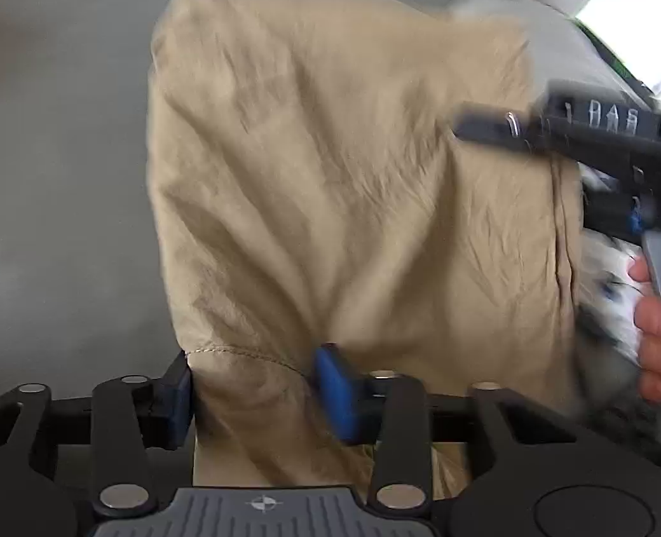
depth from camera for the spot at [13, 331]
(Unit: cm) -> 13.8 cm
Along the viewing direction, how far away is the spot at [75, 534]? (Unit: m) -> 0.048 m
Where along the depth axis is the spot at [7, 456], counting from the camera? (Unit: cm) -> 5.8 cm
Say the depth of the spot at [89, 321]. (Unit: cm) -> 15.3 cm
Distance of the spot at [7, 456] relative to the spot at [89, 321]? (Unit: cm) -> 10.2 cm
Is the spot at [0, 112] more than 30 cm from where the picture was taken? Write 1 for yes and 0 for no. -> 0
